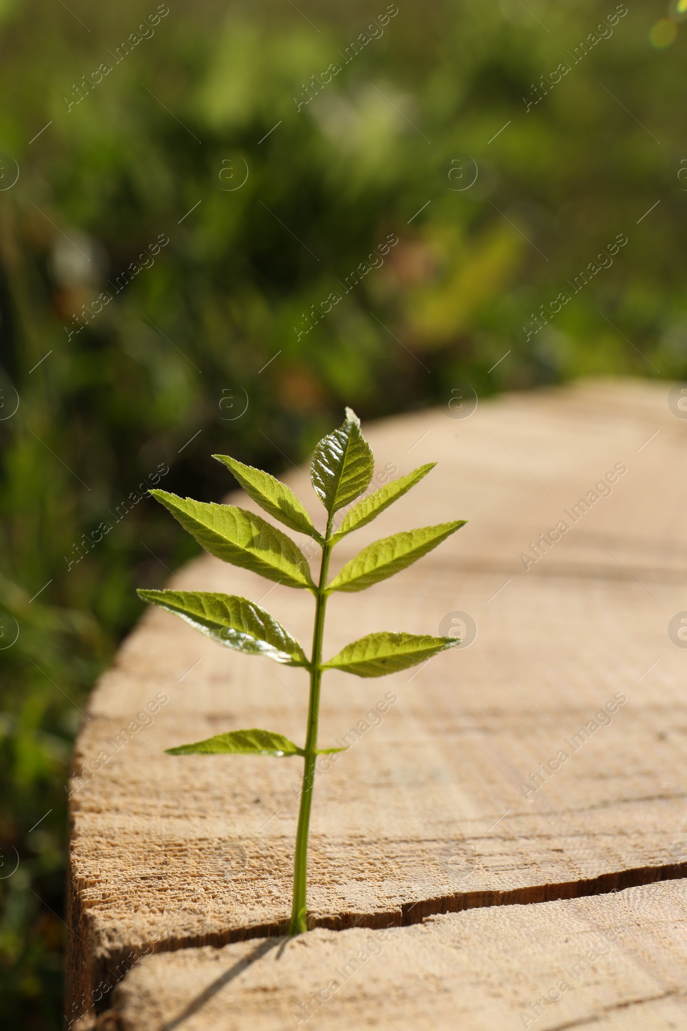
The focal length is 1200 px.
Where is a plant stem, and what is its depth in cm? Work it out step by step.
Position in the image: (310, 751)
Opposite edges: (295, 933), (332, 516)
Span in pixels = √((332 − 295)² + (933 − 516)²) = 419 px
Real span ≈ 9.4 cm
Distance from the camera = focal length × real span ÷ span in pixels = 1200 × 9.4 ÷ 419 = 26.9 cm
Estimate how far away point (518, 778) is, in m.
0.36
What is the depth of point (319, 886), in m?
0.30
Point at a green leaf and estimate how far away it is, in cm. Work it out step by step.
Position in the image: (231, 622)
Opposite edges: (138, 591), (307, 661)
Span in pixels = √((307 − 138)² + (661 − 591)²) = 183 px
Real span ≈ 4.0 cm
Distance from the camera = focal length × real span ÷ span in pixels = 1200 × 4.0 ÷ 183 = 26.2 cm
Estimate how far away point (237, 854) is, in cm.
31.7
